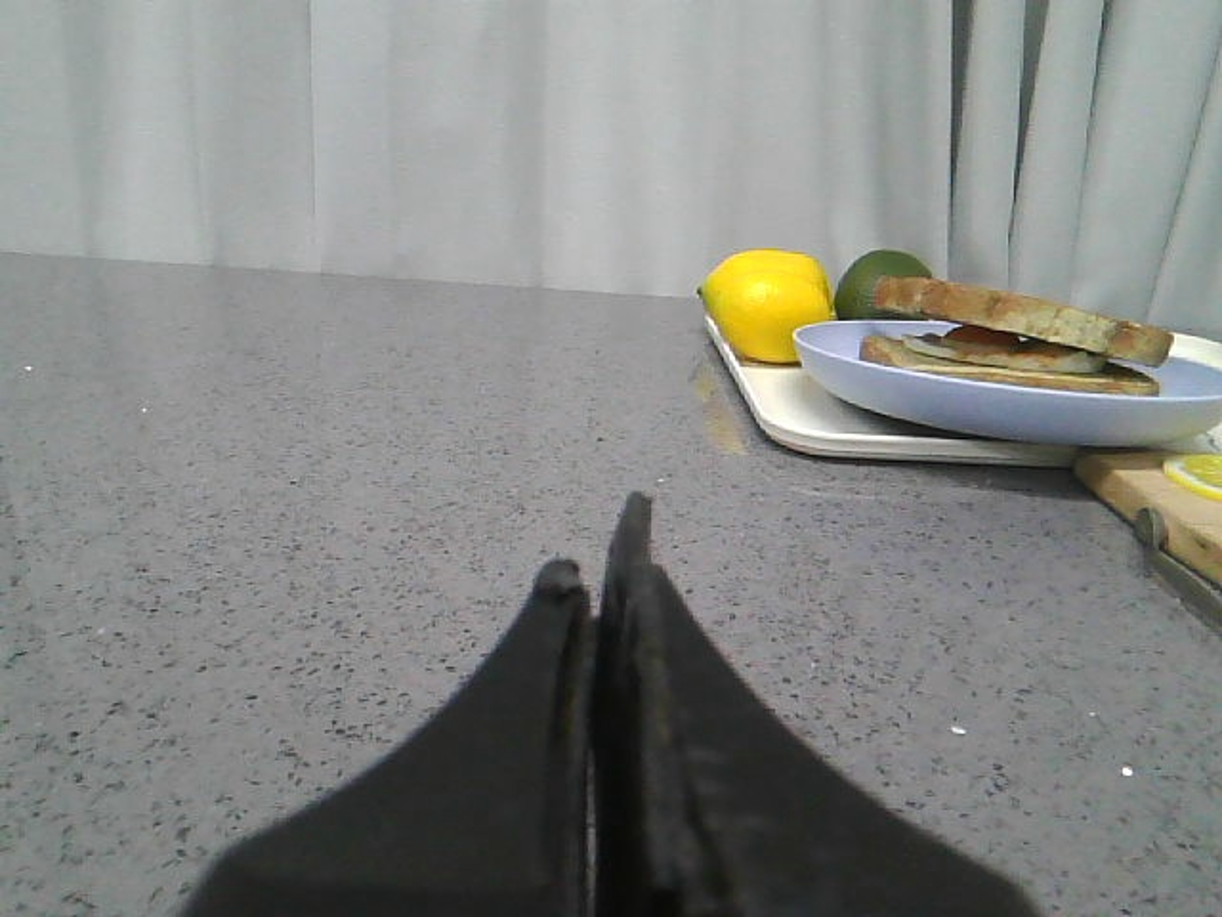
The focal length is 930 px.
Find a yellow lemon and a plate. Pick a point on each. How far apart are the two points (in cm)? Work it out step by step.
Yellow lemon: pixel (757, 306), depth ≈ 57.4 cm
Plate: pixel (965, 405), depth ≈ 42.9 cm
Difference in the image plane ≈ 9.5 cm
Depth difference = 57.4 − 42.9 = 14.5 cm
Straight-line distance = √(difference in the image plane² + depth difference²) = √(9.5² + 14.5²) = 17.3 cm
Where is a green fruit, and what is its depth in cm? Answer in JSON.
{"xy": [854, 295], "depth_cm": 63.3}
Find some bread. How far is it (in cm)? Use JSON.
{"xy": [919, 297], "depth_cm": 47.7}
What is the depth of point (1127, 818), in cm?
23.7
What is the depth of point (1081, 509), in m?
0.42
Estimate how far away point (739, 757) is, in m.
0.07
